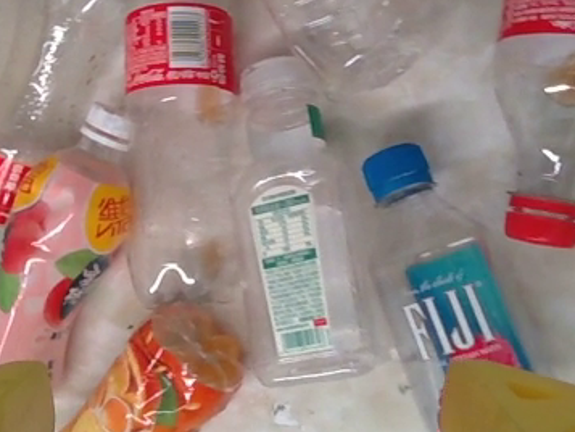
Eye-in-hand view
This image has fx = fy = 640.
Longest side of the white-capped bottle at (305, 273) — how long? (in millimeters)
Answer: 158mm
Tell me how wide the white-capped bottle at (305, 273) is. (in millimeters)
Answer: 54mm
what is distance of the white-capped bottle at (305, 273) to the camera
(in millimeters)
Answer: 287mm
